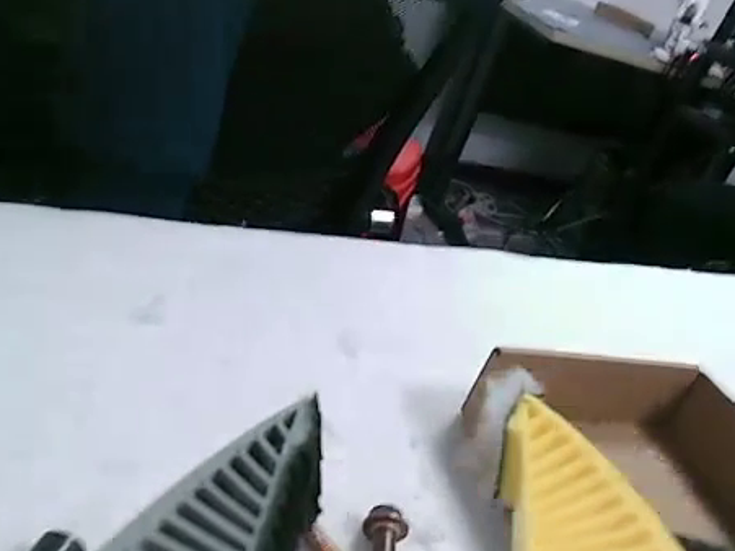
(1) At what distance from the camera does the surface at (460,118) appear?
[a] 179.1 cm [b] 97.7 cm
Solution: [a] 179.1 cm
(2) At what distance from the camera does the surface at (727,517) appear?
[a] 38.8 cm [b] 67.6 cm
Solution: [a] 38.8 cm
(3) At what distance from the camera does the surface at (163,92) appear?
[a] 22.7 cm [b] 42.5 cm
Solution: [b] 42.5 cm
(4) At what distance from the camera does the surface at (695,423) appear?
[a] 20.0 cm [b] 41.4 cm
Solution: [b] 41.4 cm
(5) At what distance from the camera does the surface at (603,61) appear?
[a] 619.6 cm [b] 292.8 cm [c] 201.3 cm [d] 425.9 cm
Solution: [c] 201.3 cm
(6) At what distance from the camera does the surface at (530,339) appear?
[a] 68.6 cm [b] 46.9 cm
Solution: [b] 46.9 cm
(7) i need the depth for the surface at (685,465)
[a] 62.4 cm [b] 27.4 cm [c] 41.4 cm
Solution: [c] 41.4 cm
